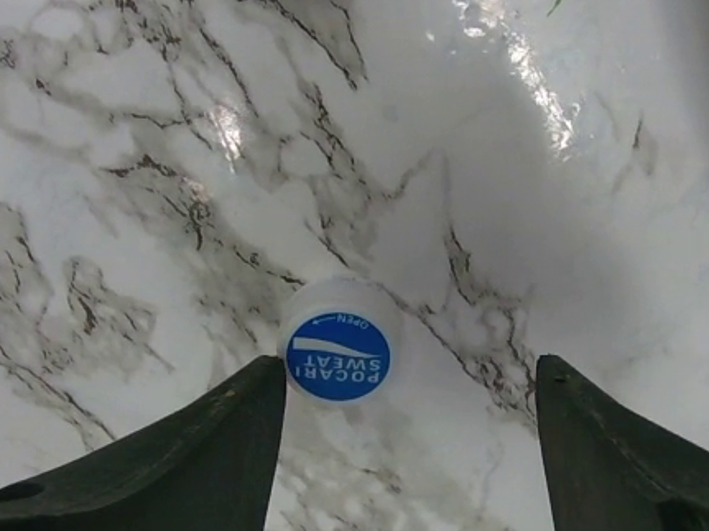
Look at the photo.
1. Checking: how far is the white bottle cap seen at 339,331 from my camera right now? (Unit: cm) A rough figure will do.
about 15cm
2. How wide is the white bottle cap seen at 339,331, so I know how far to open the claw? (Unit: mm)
about 27mm
